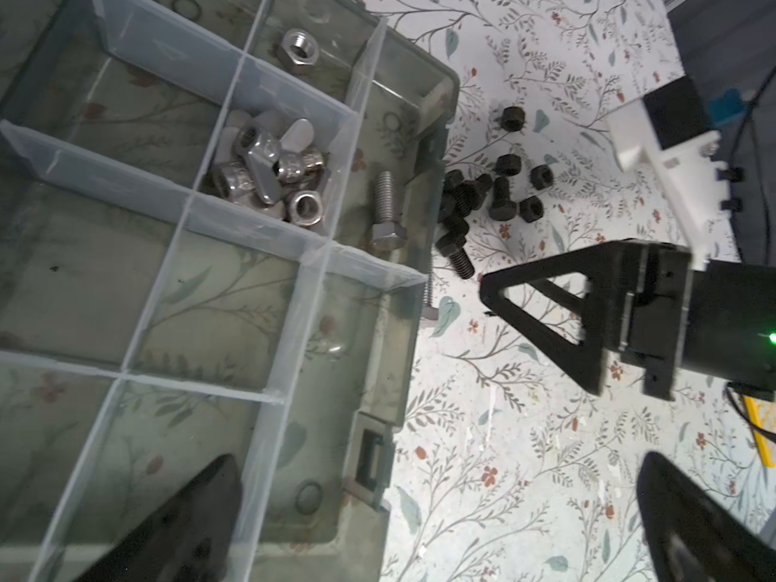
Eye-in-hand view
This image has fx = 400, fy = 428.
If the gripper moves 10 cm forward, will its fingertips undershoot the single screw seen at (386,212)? Yes
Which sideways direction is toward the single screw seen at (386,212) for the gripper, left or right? Left
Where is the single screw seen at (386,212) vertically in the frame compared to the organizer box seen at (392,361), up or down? Up
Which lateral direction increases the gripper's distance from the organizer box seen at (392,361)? Right
